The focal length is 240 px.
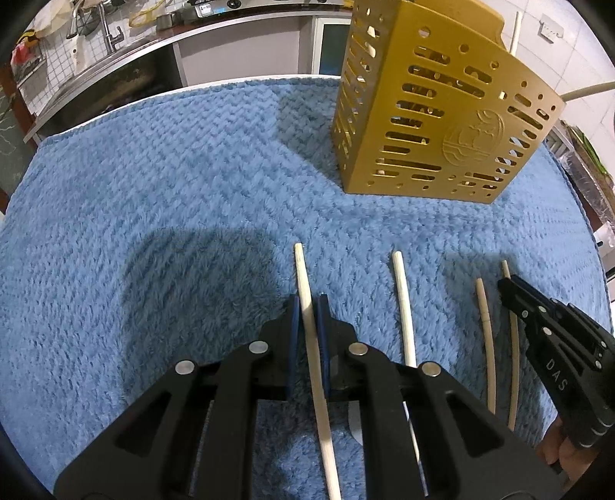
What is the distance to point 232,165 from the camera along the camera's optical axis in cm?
16.6

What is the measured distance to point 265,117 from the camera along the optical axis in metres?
0.197

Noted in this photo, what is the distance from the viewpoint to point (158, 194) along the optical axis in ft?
0.497

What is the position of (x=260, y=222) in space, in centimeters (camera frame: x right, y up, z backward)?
(-2.9, 1.4, -14.6)

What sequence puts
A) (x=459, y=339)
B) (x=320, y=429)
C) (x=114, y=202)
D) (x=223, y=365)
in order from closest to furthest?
(x=223, y=365)
(x=320, y=429)
(x=459, y=339)
(x=114, y=202)

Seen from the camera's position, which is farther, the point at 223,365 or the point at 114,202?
the point at 114,202

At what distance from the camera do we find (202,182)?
0.517ft

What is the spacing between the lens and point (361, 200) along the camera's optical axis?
6.32 inches

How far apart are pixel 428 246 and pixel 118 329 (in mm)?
211

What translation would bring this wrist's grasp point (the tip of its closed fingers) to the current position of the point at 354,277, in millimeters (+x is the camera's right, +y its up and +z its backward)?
(28, 16, -5)

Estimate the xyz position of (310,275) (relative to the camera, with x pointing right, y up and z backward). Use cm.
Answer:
(0.2, -1.7, -13.3)

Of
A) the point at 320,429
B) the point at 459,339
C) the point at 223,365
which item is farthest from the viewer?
the point at 459,339

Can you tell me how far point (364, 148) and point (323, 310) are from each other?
0.091 meters

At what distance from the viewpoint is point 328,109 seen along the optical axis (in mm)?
211

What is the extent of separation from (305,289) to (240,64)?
1.026m

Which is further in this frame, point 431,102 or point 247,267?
point 247,267

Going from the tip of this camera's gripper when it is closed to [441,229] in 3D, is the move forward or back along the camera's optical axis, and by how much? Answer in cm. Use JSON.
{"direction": "forward", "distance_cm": 2.4}

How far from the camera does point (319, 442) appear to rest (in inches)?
3.59

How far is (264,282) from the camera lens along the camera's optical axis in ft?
0.424

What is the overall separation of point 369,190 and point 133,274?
170 mm

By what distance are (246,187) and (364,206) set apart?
0.270 ft

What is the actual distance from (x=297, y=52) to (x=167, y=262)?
117.0cm

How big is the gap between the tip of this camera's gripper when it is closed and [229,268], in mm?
49

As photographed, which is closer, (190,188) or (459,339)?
(459,339)

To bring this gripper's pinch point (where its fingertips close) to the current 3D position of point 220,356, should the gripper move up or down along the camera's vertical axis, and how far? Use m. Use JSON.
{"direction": "down", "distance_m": 0.023}

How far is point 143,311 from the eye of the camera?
0.374ft

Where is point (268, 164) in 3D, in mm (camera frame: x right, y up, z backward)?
(-28, 60, -169)
